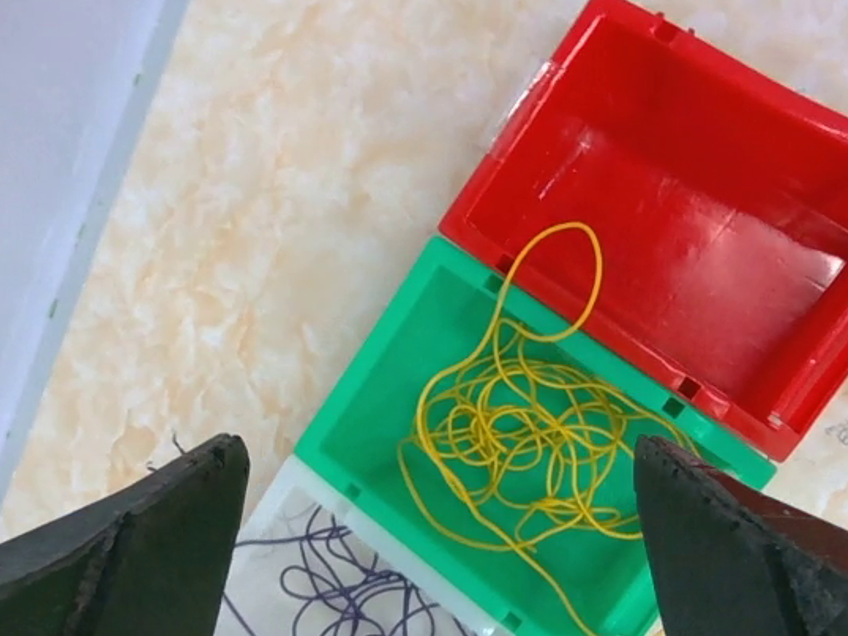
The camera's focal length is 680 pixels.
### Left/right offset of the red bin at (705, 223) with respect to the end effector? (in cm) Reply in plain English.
The TCP must translate sideways to align with the red bin at (705, 223), by 13.2 centimetres right.

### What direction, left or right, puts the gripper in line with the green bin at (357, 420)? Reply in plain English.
To bring the tool in line with the green bin at (357, 420), nudge it left.

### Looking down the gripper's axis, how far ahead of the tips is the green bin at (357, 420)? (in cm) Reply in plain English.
The forward offset of the green bin at (357, 420) from the gripper's fingertips along the gripper's axis is 10.4 centimetres.

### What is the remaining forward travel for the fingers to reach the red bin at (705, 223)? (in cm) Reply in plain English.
The along-axis distance from the fingertips to the red bin at (705, 223) works out to 19.0 centimetres.

